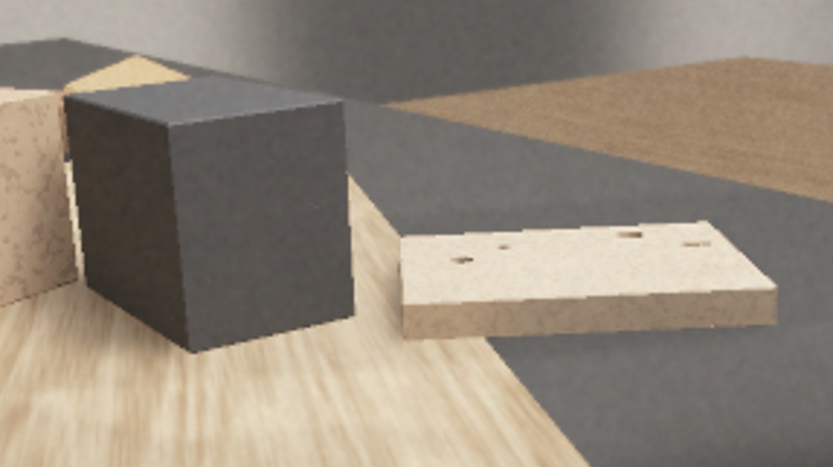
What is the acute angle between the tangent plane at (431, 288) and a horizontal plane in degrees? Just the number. 1
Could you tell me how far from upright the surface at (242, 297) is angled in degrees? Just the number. 0
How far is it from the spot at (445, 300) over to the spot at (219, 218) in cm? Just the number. 6
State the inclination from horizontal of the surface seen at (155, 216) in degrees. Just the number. 90
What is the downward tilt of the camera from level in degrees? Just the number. 14
